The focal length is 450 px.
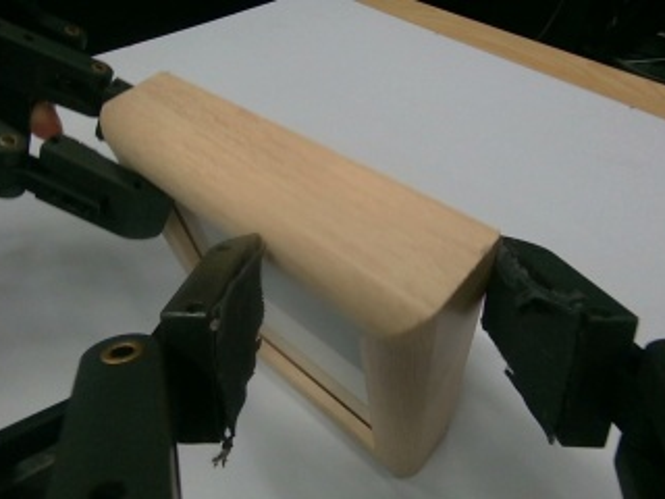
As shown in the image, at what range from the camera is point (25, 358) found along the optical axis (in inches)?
8.46

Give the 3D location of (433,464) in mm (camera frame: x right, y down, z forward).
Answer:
(39, 83, 175)

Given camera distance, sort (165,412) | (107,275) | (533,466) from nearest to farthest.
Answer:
(165,412) → (533,466) → (107,275)

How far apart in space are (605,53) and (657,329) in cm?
178.6

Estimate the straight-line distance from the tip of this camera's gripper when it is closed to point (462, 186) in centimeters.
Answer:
19.7

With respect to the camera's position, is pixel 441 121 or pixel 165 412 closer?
pixel 165 412

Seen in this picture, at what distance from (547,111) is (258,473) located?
32.2 centimetres

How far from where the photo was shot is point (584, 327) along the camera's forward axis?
67mm

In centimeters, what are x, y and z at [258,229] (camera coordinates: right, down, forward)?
(-1.6, -0.4, 9.8)

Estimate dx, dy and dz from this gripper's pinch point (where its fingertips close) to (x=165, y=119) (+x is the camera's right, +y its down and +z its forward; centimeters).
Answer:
(-6.1, -4.7, 2.9)

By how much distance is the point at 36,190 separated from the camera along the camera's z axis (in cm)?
13.3

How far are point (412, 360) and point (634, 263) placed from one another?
0.211 m

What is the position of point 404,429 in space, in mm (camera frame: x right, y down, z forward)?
(19, 48, 121)

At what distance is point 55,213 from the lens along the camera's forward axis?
288mm

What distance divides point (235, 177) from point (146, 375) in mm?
59

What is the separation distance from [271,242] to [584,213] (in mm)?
236

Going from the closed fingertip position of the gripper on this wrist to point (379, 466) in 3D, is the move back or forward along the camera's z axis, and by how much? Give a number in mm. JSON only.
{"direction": "forward", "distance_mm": 62}

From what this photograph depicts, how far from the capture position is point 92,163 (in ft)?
0.441

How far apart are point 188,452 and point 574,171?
0.278 m

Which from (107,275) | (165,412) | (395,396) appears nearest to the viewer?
(165,412)

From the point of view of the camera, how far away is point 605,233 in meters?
0.254

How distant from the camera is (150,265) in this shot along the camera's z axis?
0.253 metres

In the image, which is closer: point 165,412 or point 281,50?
point 165,412

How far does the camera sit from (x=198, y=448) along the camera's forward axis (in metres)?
0.183

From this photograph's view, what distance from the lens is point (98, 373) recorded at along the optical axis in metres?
0.061

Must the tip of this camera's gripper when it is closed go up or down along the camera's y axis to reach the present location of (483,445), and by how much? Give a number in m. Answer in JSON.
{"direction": "down", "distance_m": 0.071}
